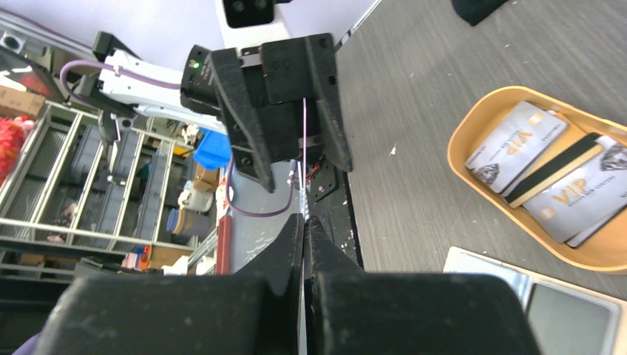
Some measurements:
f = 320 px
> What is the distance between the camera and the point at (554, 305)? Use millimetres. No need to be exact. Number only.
264
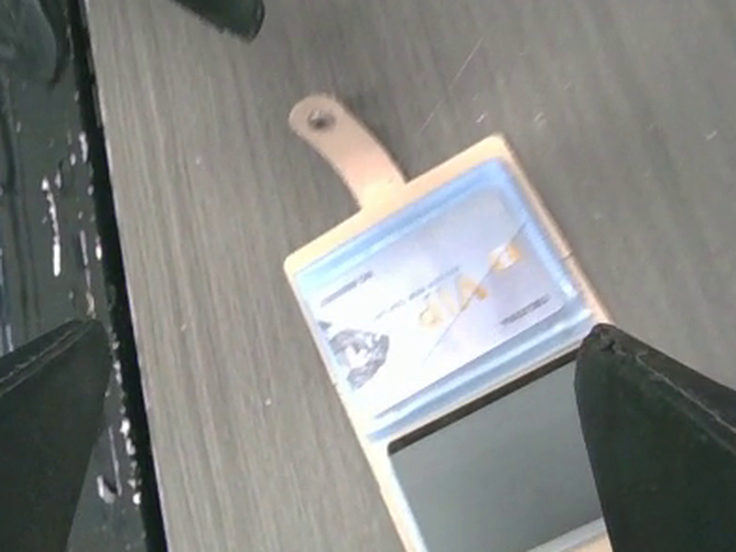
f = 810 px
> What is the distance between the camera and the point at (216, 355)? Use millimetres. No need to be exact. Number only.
346
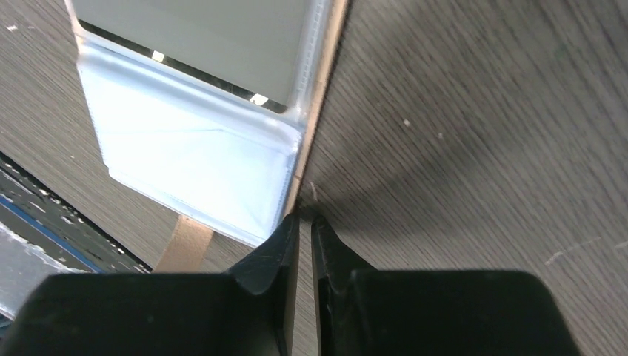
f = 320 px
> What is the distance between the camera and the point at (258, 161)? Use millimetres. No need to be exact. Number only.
124
